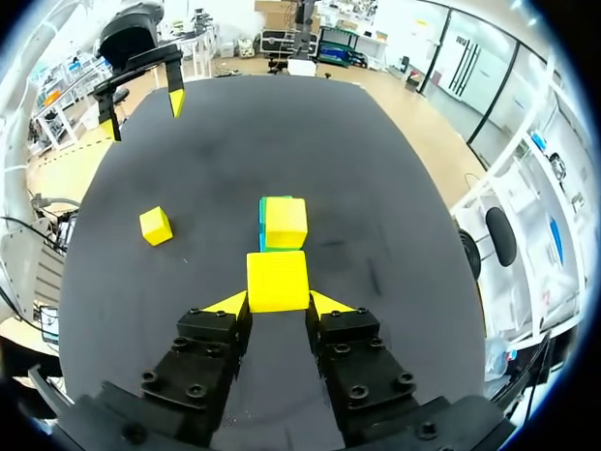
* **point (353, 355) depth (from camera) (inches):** 2.5
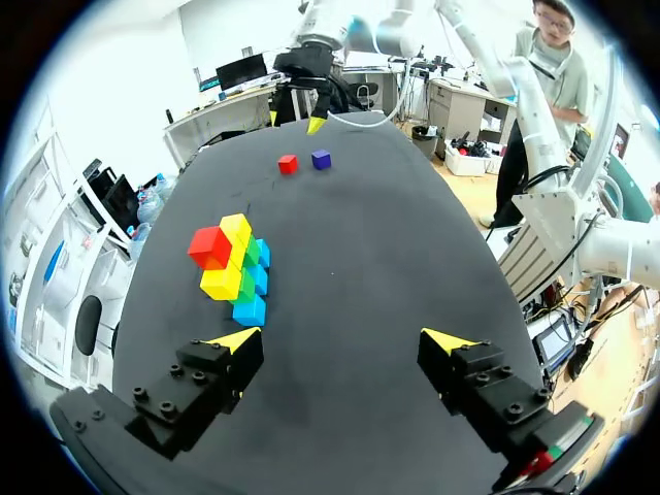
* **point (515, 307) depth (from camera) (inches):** 8.5
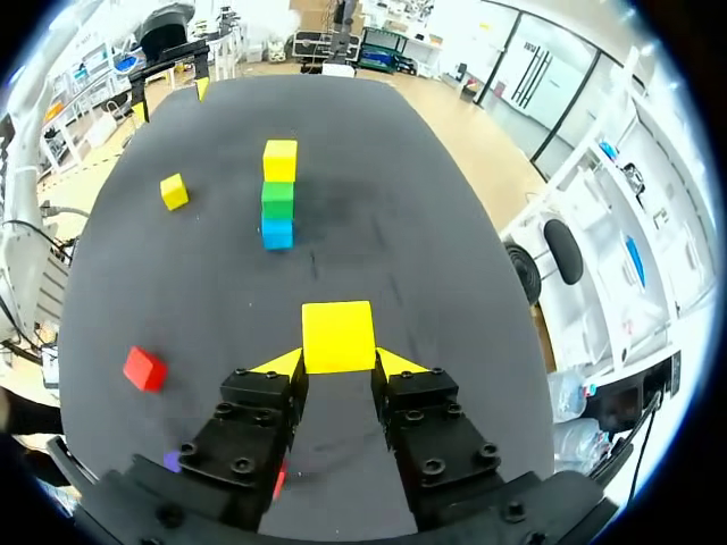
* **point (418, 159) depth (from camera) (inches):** 15.0
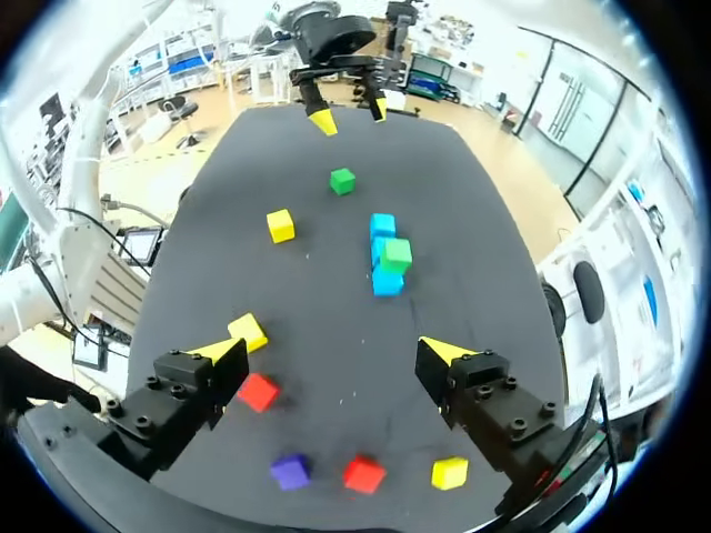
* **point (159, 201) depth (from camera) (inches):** 54.8
